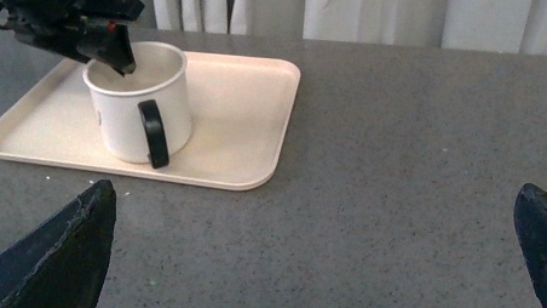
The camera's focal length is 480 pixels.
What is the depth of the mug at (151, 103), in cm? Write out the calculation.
True size ≈ 8.4 cm
Edge pixels: (98, 121), (187, 92)
Apparent size = √((187 − 98)² + (121 − 92)²) = 94 px
Distance from the camera = focal length × true size ÷ apparent size = 480 × 8.4 ÷ 94 = 42.9 cm
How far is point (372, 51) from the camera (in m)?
0.658
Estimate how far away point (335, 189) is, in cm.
43.4
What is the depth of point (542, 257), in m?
0.090
